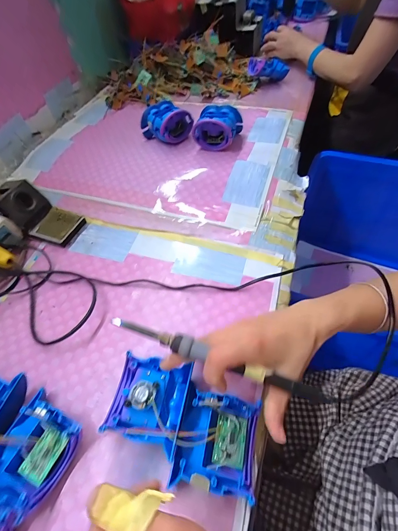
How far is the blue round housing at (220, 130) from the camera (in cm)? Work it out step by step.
Edges: (192, 128), (242, 128)
Real size ≈ 10.5 cm
Apparent size = 242 − 192 = 50 px
Focal length ≈ 270 px
Distance = focal length × real size / apparent size = 270 × 10.5 / 50 = 56.7 cm
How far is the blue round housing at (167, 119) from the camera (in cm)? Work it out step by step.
Edges: (140, 122), (193, 122)
Real size ≈ 11.7 cm
Apparent size = 193 − 140 = 53 px
Distance = focal length × real size / apparent size = 270 × 11.7 / 53 = 59.6 cm
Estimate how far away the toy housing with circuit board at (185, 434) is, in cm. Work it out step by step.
Edges: (99, 427), (254, 458)
Real size ≈ 16.6 cm
Apparent size = √((254 − 99)² + (458 − 427)²) = 158 px
Distance = focal length × real size / apparent size = 270 × 16.6 / 158 = 28.4 cm
